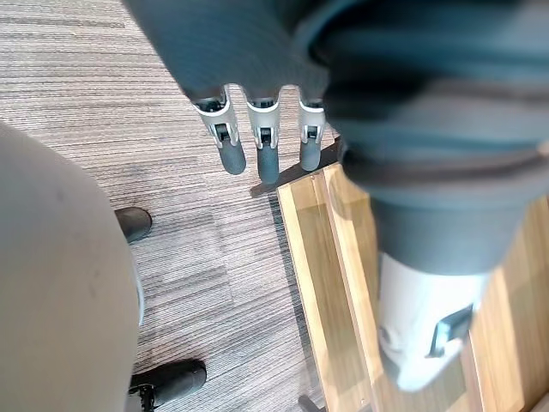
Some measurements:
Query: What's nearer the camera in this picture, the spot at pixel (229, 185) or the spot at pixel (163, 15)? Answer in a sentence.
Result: The closer one is the spot at pixel (163, 15).
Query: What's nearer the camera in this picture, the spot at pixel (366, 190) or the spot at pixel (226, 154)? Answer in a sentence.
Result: The closer one is the spot at pixel (366, 190).
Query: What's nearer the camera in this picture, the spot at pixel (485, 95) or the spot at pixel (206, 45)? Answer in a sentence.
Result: The closer one is the spot at pixel (485, 95).
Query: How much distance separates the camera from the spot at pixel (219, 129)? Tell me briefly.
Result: 13.7 cm or so.
